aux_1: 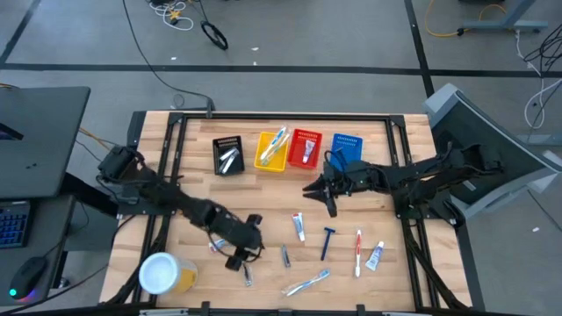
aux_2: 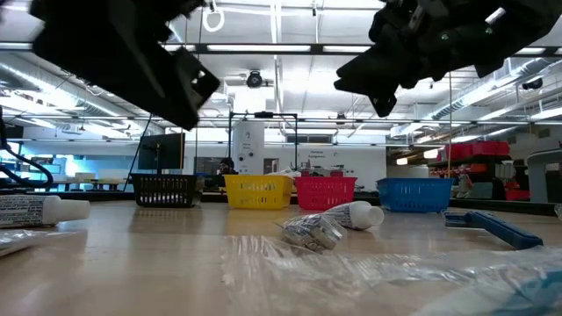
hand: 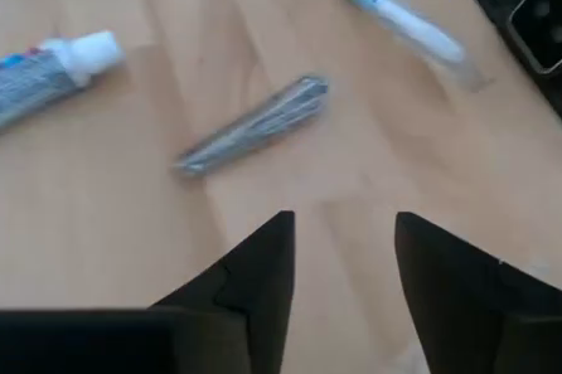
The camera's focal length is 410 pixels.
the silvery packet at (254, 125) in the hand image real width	1.8 centimeters.
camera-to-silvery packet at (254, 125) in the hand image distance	19.7 centimeters.
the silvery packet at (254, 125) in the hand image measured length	8.1 centimeters.
